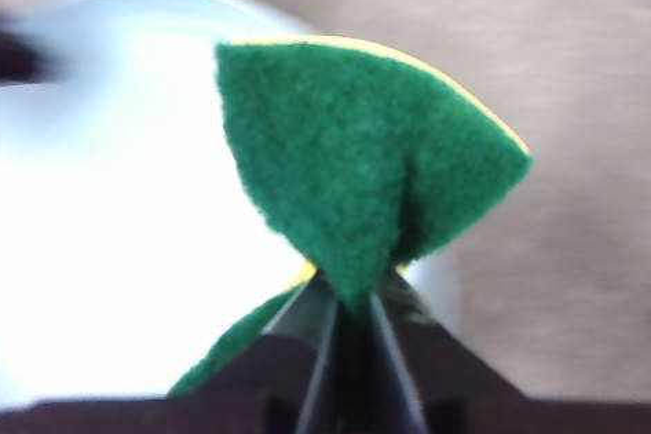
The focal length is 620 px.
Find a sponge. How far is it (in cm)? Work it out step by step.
Position in the image: (357, 153)
Opposite edges: (258, 44), (450, 240)
Span in pixels = √((450 - 258)² + (240 - 44)²) = 274 px
Actual span ≈ 5.6 cm
Distance from the camera = focal length × actual span / span in pixels = 620 × 5.6 / 274 = 12.7 cm
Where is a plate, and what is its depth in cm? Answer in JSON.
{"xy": [80, 229], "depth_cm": 27.2}
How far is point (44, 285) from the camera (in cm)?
26.9
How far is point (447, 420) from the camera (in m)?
0.064
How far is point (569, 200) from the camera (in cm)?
30.0
